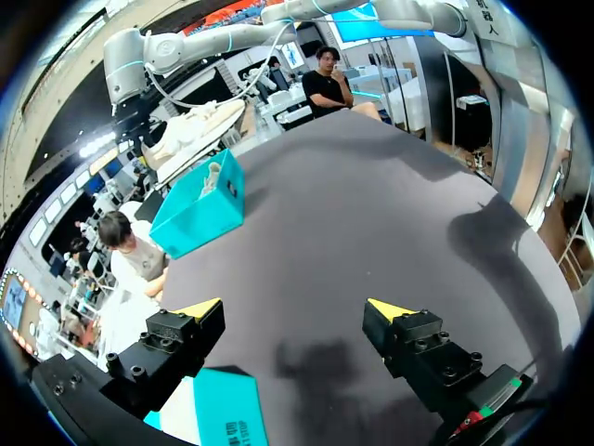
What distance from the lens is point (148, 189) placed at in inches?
171.84

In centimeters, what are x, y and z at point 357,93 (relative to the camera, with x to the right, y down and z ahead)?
(150.2, -321.6, 373.3)

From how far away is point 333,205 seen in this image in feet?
1.531

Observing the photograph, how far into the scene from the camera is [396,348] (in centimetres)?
6.5

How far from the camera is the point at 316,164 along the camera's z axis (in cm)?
63.0

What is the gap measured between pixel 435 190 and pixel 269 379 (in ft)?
1.684

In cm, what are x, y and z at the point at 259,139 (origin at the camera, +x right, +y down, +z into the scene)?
(-47.4, -116.8, 240.3)

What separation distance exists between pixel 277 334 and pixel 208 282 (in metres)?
0.246

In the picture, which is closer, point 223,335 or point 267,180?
point 223,335

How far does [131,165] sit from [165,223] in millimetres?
6194

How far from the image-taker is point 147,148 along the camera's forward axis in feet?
1.112

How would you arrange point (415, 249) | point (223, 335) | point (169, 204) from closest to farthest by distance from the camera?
point (415, 249) < point (223, 335) < point (169, 204)

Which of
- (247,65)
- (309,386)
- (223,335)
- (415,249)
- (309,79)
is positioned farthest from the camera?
(247,65)

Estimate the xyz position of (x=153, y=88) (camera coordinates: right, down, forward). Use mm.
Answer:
(-4423, -4343, 3730)

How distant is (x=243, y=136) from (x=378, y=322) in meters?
3.013

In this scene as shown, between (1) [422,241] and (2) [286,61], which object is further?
(2) [286,61]

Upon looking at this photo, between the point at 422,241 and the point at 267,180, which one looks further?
the point at 267,180

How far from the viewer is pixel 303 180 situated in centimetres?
59.6

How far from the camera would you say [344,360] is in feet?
0.774

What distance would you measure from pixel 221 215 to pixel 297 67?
546.2cm

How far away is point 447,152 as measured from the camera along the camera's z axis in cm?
143.7

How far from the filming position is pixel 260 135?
2.471m

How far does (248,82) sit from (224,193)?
2.938 metres
